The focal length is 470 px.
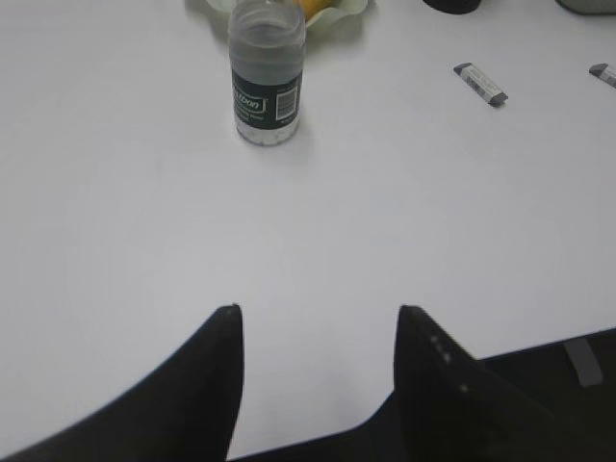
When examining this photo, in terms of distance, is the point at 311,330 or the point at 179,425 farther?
the point at 311,330

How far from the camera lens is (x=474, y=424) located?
70 millimetres

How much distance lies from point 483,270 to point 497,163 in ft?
0.381

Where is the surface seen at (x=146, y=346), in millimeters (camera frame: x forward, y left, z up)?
(328, 111, -91)

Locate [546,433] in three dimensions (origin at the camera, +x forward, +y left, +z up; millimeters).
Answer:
(67, -33, -31)

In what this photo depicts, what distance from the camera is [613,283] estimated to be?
1.275ft

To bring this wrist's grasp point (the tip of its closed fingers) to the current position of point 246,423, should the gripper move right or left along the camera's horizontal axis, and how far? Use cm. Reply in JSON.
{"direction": "left", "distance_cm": 4.2}

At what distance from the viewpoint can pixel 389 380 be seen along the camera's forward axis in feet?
1.089

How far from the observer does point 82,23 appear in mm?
484

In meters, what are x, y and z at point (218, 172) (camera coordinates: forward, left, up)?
(0.408, 0.077, 0.036)

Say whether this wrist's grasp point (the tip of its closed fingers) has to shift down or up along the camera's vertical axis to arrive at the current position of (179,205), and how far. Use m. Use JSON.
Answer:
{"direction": "up", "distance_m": 0.042}

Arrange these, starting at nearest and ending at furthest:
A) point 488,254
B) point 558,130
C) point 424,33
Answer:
point 488,254
point 558,130
point 424,33

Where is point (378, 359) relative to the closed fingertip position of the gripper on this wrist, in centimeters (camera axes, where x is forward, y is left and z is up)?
(21.9, -4.8, -6.8)

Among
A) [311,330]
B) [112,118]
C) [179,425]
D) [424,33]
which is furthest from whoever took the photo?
[424,33]

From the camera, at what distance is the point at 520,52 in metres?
0.528

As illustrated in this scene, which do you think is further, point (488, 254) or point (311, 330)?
point (488, 254)

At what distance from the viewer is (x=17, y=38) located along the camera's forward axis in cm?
46.5

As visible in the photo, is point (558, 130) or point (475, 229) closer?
point (475, 229)

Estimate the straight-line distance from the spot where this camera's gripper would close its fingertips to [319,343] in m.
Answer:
0.228

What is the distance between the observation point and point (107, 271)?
35.3 centimetres

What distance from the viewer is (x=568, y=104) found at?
0.492m

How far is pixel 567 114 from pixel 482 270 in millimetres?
217

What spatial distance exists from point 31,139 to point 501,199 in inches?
16.18

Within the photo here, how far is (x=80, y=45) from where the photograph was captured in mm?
468

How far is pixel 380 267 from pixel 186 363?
300 mm

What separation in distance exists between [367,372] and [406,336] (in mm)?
243

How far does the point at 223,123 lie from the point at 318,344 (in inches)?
8.59
